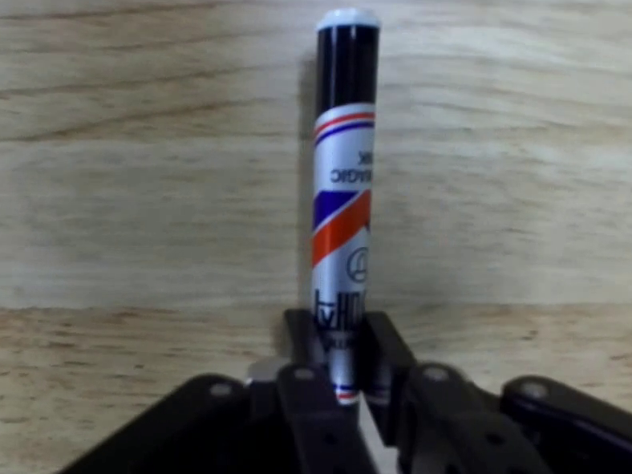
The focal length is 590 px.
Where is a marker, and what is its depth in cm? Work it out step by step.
Location: (349, 25)
Opposite edges: (314, 205), (370, 207)
Size in pixels = sqrt((370 - 314)^2 + (207 - 205)^2) = 56 px
True size ≈ 1.5 cm
Depth = focal length * true size / size in pixels = 590 * 1.5 / 56 = 15.8 cm
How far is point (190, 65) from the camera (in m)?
0.171
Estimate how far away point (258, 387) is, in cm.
13.3
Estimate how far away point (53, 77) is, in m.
0.173
